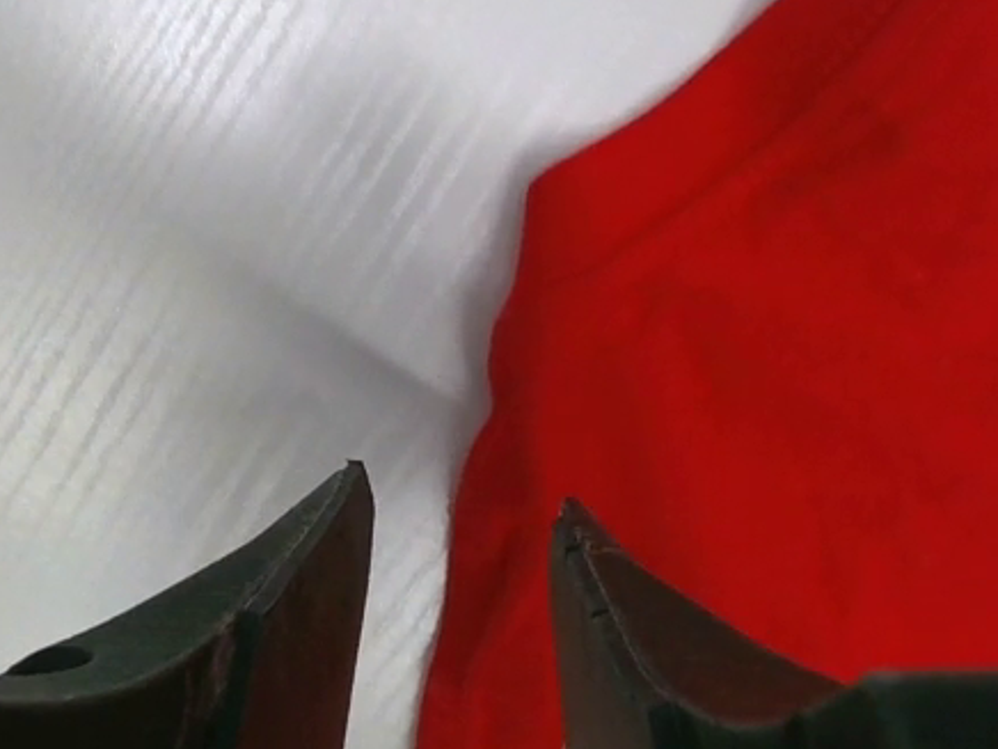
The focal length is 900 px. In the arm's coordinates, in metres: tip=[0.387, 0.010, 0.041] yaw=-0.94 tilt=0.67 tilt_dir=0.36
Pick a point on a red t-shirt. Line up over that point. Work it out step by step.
Red t-shirt: at (852, 328)
Going straight down, the gripper lands at: (419, 472)
Offset right in the image: about 0.082 m
Offset up in the image: about 0.028 m
Image right, in the arm's axes = (cos(yaw), sin(yaw)) = (cos(-0.94), sin(-0.94)) = (0.590, -0.808)
Image up, in the arm's axes = (-sin(yaw), cos(yaw)) = (0.808, 0.590)
Move = offset right * image right + offset up * image up = 0.082 * (0.590, -0.808) + 0.028 * (0.808, 0.590) = (0.071, -0.050) m
Target = tip + move = (0.387, 0.010) + (0.071, -0.050) = (0.458, -0.040) m
Distance to move = sqrt(0.071^2 + (-0.050)^2) = 0.087 m
Lined up already (within 0.02 m)? 0.087 >= 0.02, so no
